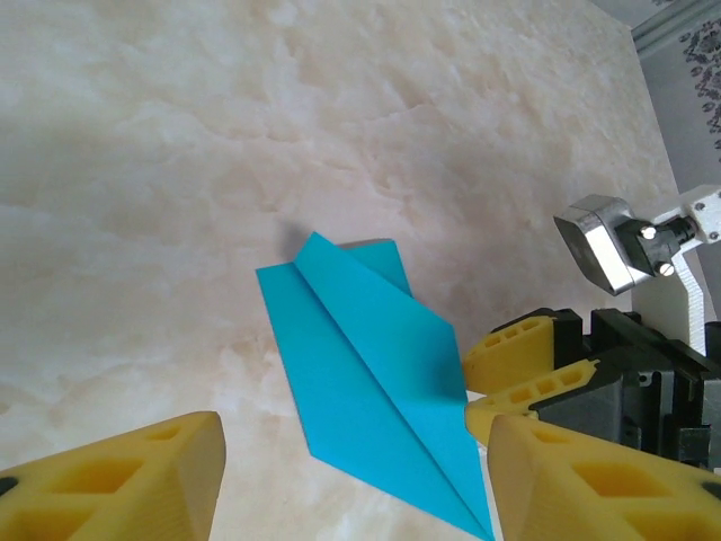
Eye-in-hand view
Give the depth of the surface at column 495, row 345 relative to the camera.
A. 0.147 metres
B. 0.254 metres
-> B.
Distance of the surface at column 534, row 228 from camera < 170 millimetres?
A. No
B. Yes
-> A.
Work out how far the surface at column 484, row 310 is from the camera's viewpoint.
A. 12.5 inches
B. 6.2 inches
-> A.
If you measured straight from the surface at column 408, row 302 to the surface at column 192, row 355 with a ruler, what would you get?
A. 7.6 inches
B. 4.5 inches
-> B.
